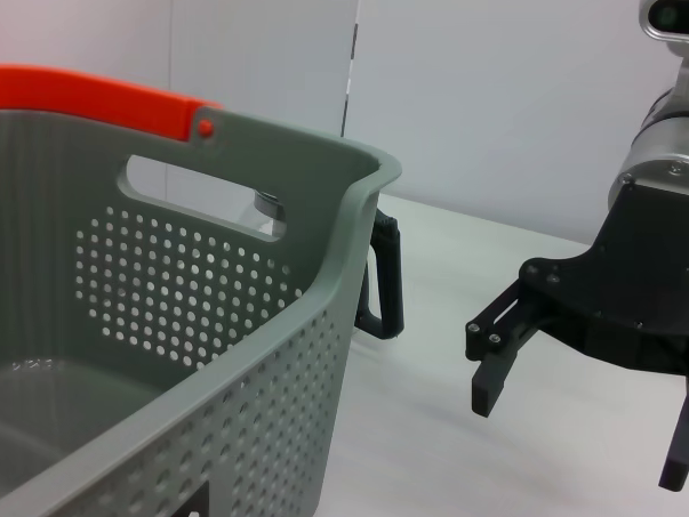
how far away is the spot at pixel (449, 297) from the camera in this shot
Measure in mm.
638 mm
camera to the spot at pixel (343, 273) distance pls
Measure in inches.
10 in
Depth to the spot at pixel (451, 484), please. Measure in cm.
41 cm
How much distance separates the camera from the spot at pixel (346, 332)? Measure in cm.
31 cm
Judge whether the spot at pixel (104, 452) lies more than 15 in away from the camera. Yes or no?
No
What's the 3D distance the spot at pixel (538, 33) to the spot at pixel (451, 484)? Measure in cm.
58 cm
